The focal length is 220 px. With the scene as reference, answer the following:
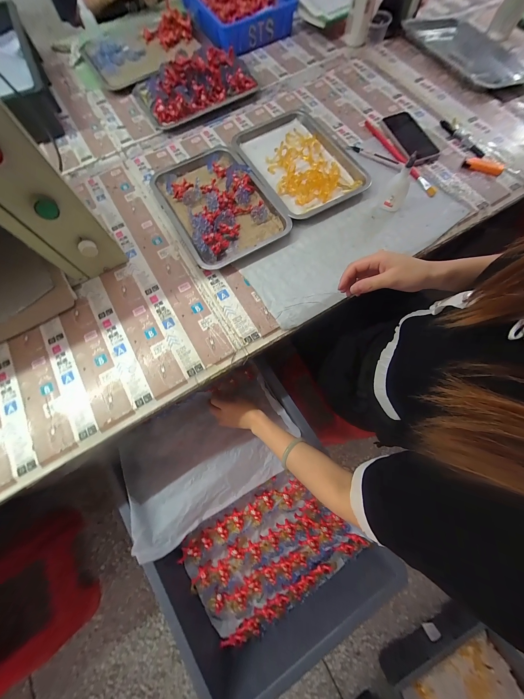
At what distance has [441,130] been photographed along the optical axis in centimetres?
55.9

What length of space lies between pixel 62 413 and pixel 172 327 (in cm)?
22.6

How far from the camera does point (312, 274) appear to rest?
1.454ft

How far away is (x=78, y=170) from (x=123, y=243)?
0.29 metres

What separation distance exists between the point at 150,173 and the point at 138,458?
0.69m

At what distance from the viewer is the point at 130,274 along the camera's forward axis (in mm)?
458

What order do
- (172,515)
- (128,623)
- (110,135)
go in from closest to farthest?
(172,515), (110,135), (128,623)

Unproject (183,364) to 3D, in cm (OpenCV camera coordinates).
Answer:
(-13.8, 2.6, 39.2)

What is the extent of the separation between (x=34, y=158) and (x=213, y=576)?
2.603ft

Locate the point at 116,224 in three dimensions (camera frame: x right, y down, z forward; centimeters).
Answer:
(-32.6, -28.0, 50.4)

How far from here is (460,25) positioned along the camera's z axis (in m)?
0.71

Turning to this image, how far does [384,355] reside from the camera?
0.36 metres

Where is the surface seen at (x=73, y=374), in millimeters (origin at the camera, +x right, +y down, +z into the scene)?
(-331, 43, 396)

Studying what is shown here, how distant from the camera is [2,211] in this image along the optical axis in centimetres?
31.0

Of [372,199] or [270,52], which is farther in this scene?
[270,52]

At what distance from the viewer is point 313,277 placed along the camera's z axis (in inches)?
17.38

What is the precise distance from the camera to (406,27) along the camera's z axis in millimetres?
643

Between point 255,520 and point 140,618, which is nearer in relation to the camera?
point 255,520

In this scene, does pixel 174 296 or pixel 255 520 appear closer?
pixel 174 296

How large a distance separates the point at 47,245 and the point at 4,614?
1151mm

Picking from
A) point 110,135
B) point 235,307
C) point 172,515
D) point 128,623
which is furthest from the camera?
point 128,623

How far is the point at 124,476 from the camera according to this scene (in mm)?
507

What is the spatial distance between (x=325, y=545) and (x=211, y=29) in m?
1.44
